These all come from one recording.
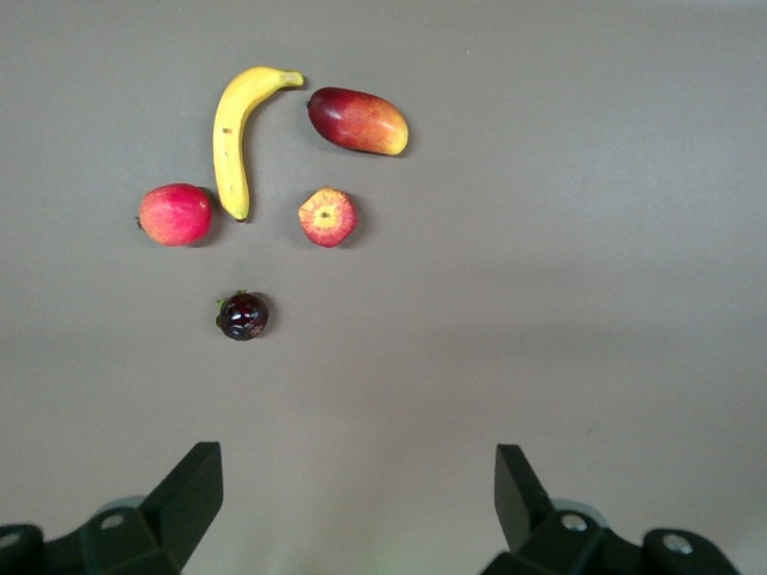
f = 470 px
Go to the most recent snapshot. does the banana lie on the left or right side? Left
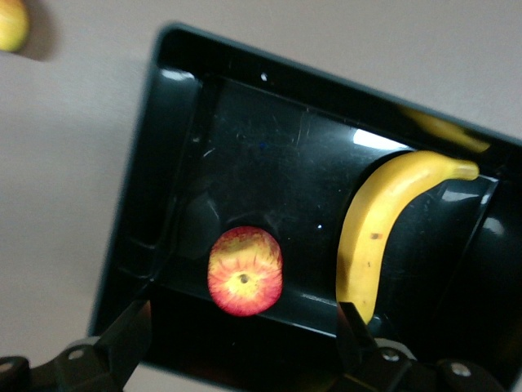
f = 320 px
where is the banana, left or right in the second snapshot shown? Right
